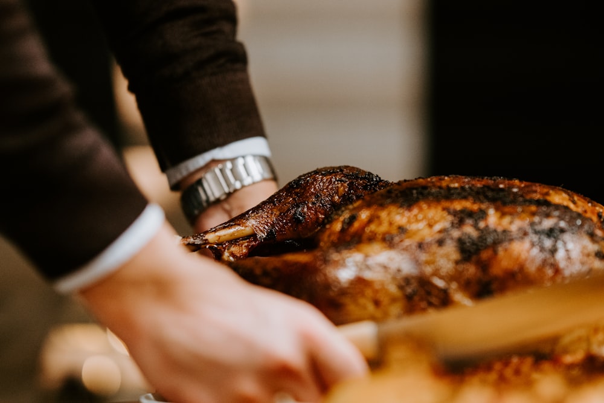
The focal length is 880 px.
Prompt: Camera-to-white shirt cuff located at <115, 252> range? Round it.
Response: 41 cm

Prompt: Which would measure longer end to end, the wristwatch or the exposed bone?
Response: The wristwatch

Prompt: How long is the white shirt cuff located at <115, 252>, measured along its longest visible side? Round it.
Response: 6 cm

